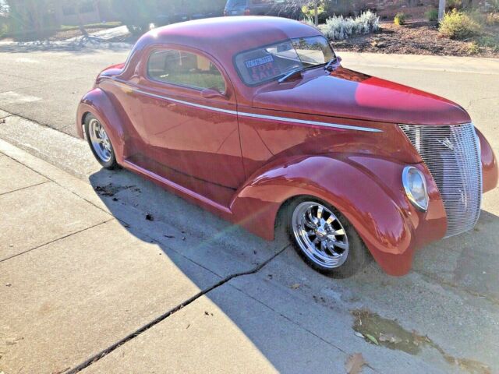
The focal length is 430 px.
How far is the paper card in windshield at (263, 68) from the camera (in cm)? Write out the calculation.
Opposite edges: (248, 73), (276, 63)
Actual size ≈ 25.2 cm
Size in pixels = √((276 − 248)² + (73 − 63)²) = 30 px
Depth = focal length × actual size / size in pixels = 430 × 25.2 / 30 = 361.2 cm
